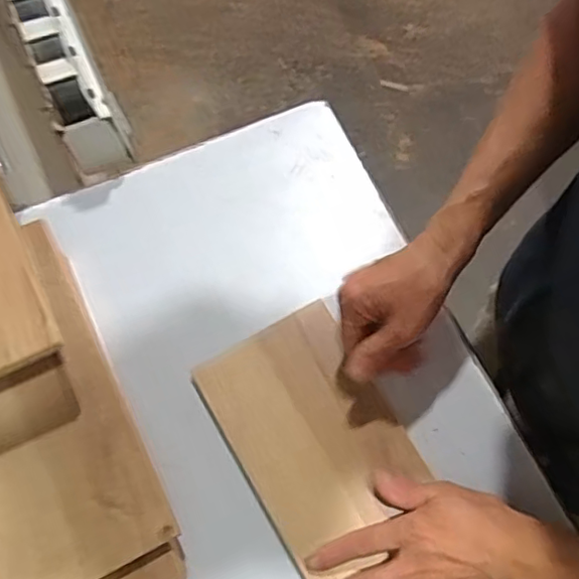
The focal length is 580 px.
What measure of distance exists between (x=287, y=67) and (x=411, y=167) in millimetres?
507

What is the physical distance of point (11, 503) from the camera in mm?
472

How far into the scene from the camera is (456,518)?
1.364 feet

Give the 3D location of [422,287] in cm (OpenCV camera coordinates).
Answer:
(10.1, -0.1, 42.0)

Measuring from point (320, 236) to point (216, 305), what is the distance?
0.122 metres

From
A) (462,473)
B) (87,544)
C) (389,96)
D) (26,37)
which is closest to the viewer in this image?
(87,544)

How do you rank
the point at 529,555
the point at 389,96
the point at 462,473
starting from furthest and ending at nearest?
the point at 389,96
the point at 462,473
the point at 529,555

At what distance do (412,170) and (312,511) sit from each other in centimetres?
133.4

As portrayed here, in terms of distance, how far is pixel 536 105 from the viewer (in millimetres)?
405

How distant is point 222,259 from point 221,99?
133.6 cm

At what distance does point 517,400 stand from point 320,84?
1.485 metres

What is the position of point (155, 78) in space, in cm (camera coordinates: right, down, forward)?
(-37.2, -62.0, 184.8)

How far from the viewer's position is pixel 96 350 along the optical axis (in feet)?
1.684

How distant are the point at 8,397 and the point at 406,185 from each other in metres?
1.313

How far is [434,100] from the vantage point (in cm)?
175.0

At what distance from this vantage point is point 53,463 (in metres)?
0.481

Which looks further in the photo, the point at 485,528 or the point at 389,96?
the point at 389,96

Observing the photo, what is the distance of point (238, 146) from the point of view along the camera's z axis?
2.019ft

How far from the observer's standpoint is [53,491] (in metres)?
0.474

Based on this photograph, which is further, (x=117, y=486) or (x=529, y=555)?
(x=117, y=486)

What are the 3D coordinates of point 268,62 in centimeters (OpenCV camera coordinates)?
(-4.6, -69.0, 184.8)

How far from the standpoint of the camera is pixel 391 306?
426mm
